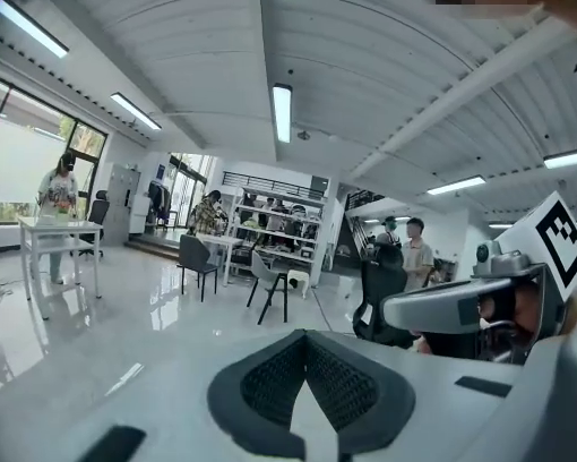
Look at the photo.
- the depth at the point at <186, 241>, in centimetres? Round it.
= 188
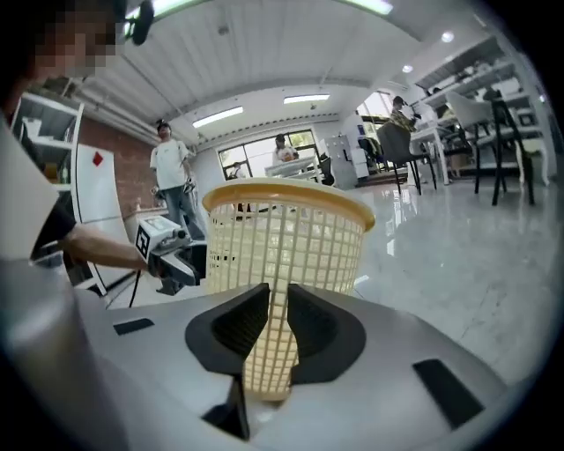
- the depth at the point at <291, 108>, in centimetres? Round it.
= 334
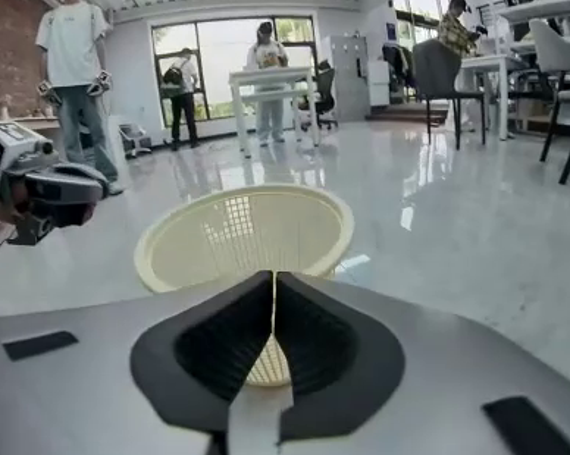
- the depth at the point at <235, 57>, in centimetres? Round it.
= 357
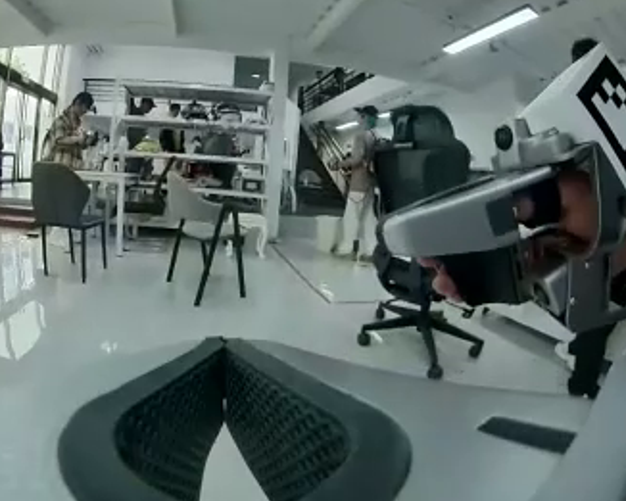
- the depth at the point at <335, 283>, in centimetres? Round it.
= 252
